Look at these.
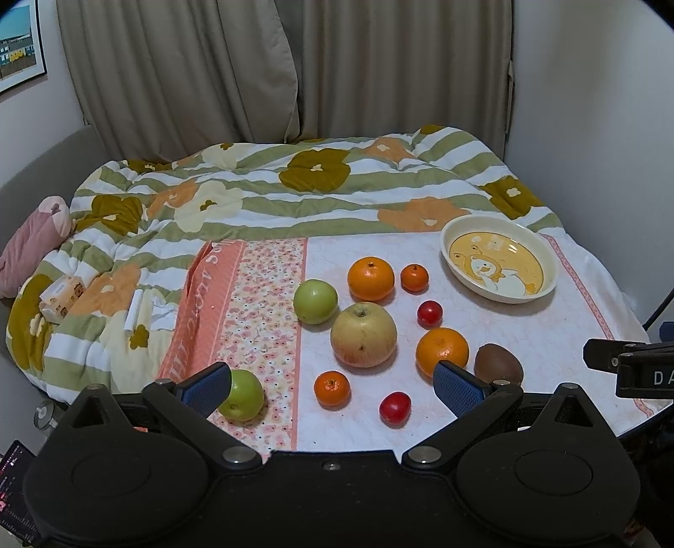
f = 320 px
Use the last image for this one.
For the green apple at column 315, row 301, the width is 5 cm.
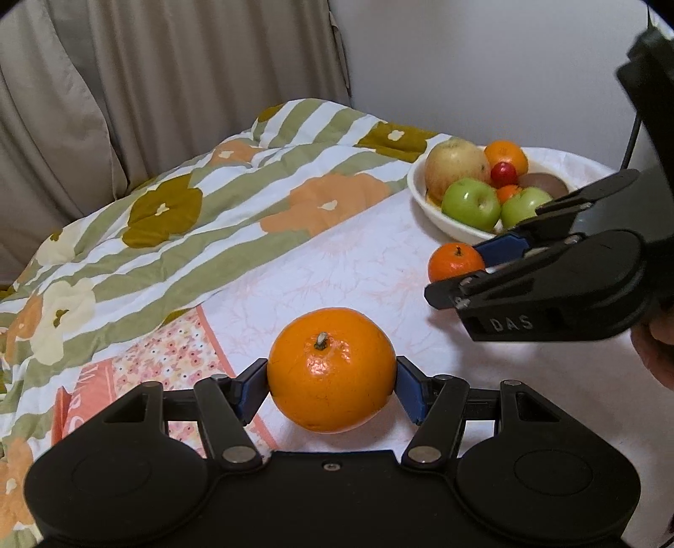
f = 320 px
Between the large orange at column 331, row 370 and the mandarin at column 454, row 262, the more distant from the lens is the mandarin.
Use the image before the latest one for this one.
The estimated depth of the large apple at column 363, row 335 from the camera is 32 cm.
